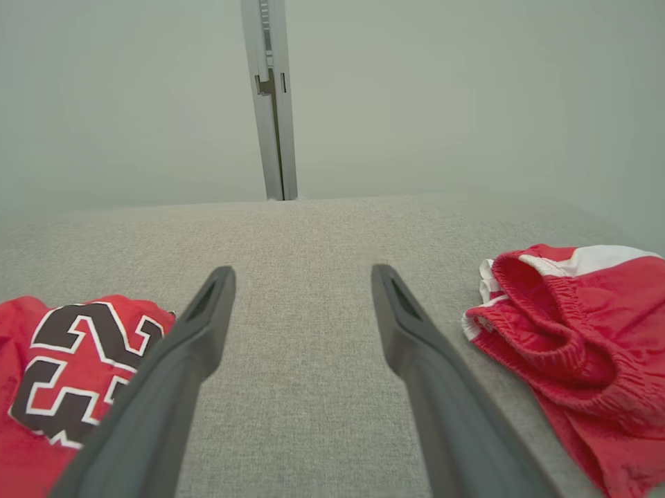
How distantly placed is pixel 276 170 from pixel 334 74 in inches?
9.04

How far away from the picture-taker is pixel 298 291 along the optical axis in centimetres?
30.1

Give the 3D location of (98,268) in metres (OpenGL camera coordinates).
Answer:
(-0.243, -0.021, -0.330)

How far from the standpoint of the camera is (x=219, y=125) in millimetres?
701

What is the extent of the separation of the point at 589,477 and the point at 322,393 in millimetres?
147

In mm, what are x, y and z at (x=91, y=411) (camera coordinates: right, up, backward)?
(-126, -86, -165)

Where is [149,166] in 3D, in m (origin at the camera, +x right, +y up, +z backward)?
(-0.420, 0.191, -0.740)

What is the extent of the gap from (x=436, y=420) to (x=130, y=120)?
0.825 m

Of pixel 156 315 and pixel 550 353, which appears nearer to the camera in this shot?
pixel 550 353

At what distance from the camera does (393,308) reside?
0.301 ft

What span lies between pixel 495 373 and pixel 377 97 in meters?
0.577

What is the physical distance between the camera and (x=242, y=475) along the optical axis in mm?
183

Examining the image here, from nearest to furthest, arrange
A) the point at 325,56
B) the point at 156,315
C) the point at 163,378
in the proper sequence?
the point at 163,378, the point at 156,315, the point at 325,56

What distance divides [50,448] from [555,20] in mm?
849

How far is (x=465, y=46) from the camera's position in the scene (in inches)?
24.78

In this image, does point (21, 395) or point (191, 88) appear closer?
point (21, 395)

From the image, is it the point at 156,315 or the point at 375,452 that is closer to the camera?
the point at 375,452

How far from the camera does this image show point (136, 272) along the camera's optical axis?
1.057 feet

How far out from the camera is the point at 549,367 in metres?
0.208

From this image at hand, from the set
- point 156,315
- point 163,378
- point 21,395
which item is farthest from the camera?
point 156,315

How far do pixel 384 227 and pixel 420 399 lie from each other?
0.333 m

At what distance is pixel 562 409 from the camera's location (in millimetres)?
204

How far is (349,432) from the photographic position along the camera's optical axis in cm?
20.4
